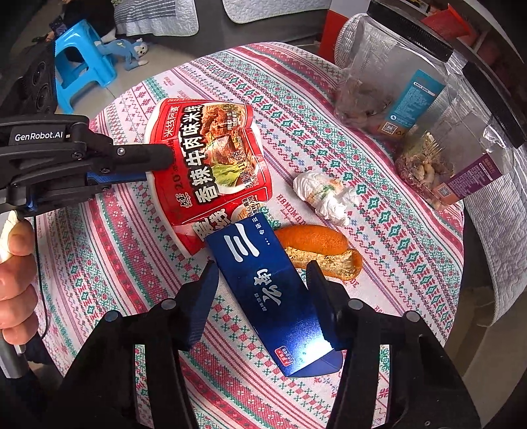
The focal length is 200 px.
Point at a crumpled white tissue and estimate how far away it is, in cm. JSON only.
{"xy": [325, 194], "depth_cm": 16.0}
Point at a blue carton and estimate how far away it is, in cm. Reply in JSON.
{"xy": [273, 297], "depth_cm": 9.9}
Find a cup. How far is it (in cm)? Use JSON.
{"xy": [211, 158], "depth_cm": 13.8}
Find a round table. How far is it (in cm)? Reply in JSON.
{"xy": [425, 274], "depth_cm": 15.9}
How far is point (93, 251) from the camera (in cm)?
16.6
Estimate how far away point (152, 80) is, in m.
0.25
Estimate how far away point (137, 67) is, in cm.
68.3
